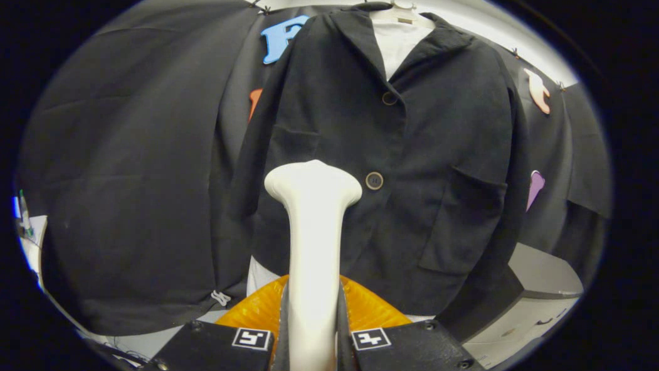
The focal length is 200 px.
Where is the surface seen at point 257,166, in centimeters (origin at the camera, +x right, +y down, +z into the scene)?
(-11.4, -3.7, 30.6)

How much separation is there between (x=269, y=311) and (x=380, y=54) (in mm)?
343

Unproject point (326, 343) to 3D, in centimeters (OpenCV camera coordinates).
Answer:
(0.1, 9.8, 7.6)

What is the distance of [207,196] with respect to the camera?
2.607 ft

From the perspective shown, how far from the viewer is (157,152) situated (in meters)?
0.53

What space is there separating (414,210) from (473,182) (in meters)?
0.09

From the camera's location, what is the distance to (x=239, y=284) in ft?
3.81

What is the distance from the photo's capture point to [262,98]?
30.4cm

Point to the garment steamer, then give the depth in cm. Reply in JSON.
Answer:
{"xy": [312, 250], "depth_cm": 12.2}

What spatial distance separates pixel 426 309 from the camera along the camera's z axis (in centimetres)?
21.6

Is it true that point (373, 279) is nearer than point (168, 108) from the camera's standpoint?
Yes

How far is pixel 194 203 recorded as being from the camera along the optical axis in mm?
754

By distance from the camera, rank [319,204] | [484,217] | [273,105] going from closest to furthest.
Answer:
[319,204], [484,217], [273,105]

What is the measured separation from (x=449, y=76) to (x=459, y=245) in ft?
0.89

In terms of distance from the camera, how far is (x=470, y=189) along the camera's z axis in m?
0.21

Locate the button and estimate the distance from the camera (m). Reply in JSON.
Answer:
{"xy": [374, 180], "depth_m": 0.240}

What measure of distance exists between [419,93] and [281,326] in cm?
30.4

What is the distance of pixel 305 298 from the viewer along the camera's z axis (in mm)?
98
